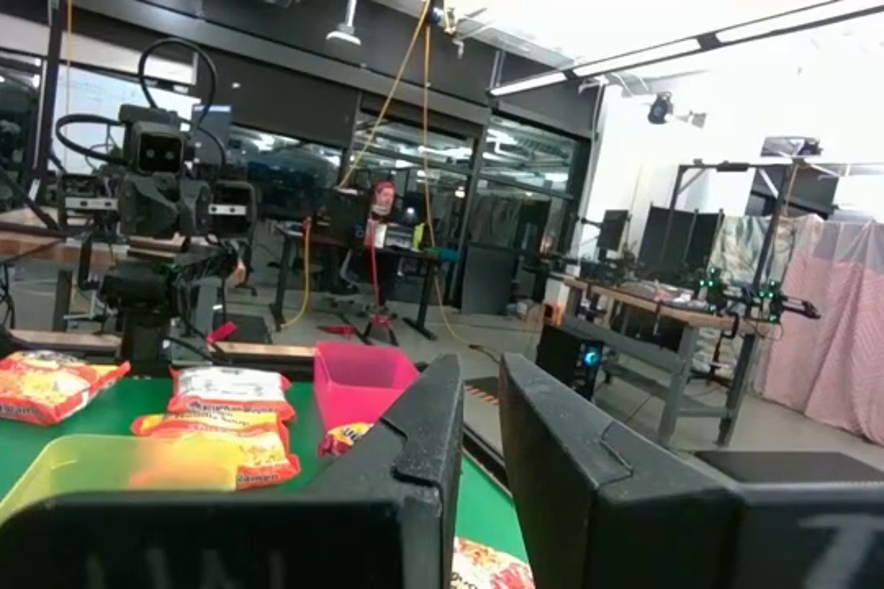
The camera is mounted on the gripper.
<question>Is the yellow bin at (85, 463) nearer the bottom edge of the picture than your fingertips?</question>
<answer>yes</answer>
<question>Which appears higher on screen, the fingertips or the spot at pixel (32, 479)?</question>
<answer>the fingertips</answer>
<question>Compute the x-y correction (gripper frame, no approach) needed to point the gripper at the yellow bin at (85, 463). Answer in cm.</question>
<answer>25 centimetres to the left / 18 centimetres down</answer>
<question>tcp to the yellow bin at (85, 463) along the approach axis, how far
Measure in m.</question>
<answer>0.20 metres</answer>
